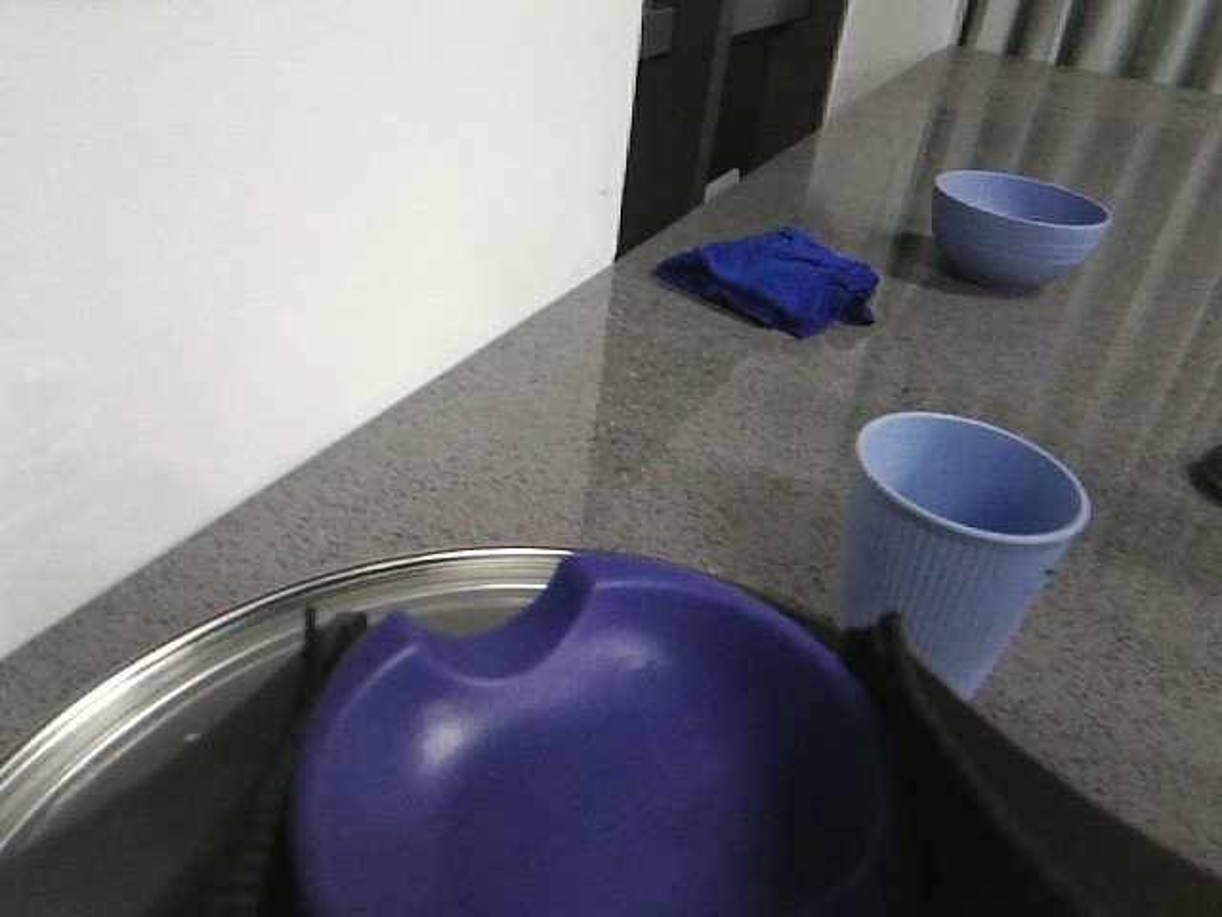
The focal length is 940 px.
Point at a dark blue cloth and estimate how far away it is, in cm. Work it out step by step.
Pixel: (783, 277)
Edge pixels: (706, 244), (871, 314)
Size in the image = √((871 − 706)² + (314 − 244)²) = 179 px
True size ≈ 13.9 cm
Distance from the camera = focal length × true size / size in the image = 940 × 13.9 / 179 = 73.0 cm
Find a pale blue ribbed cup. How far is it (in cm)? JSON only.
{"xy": [965, 554], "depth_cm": 32.7}
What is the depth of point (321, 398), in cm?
47.9
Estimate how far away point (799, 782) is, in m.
0.097
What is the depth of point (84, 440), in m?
0.354
